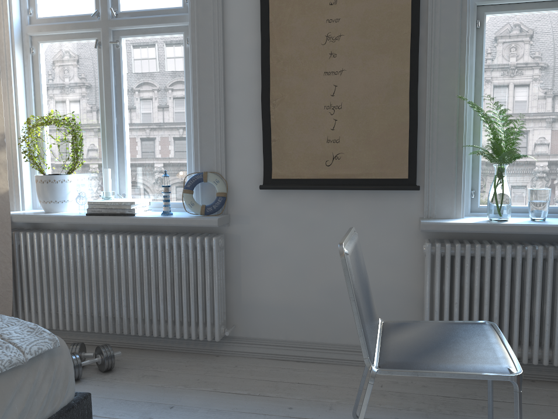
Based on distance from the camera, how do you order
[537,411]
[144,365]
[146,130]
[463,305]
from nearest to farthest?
[537,411] < [463,305] < [144,365] < [146,130]

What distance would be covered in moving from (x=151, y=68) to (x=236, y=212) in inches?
37.3

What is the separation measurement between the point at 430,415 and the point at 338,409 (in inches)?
14.8

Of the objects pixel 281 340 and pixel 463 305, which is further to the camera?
pixel 281 340

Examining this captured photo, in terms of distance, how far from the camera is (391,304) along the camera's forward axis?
2.59 metres

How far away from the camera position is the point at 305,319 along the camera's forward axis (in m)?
2.70

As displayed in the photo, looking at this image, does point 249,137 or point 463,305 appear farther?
point 249,137

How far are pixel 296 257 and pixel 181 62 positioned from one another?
48.4 inches

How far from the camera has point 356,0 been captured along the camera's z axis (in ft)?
8.00

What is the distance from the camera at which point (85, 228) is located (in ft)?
9.63

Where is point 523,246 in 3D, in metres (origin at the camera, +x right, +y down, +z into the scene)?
(1.11, 0.17, 2.33)

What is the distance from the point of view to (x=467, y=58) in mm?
2396

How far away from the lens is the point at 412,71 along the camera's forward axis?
7.93ft

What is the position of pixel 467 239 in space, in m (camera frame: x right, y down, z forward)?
(0.90, 0.14, 2.47)

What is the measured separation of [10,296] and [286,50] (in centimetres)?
199

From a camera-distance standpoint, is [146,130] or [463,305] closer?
[463,305]

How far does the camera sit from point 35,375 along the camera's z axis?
1392 mm

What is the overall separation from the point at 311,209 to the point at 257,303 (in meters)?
0.58

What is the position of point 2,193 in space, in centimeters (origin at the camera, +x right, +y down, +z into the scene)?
(-149, -8, 280)

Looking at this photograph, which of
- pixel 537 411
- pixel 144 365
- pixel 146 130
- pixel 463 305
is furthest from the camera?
pixel 146 130

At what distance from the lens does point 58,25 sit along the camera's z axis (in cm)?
293

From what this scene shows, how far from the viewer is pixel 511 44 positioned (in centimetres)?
246

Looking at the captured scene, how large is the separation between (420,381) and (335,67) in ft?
5.05
